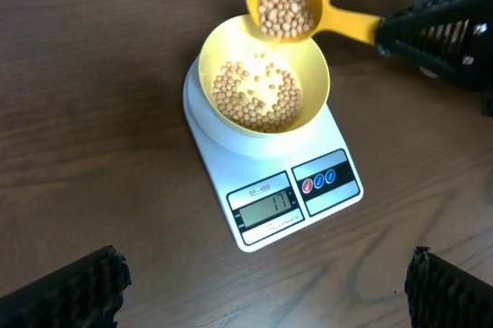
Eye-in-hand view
Input: What forward advance puts the fingertips level with the bowl seen at 263,87?
Output: The remaining forward travel before the fingers are even with the bowl seen at 263,87 is 9.1 in.
Input: Are the gripper and the scale seen at 286,197 aligned to within 2 in? Write 1 for yes and 0 for no.
Output: 0
Input: Looking at this wrist-camera photo, should the end effector go up or down to be pointed right at the bowl seen at 263,87?
Output: In the wrist camera frame, the gripper points at the bowl seen at 263,87 by going up.
Input: Before approaching the filled scoop seen at 286,18, how far must I move horizontally and vertically to be lined up?
Output: The gripper is lined up with the filled scoop seen at 286,18 once it moves 0.5 in right and 2.9 in up.
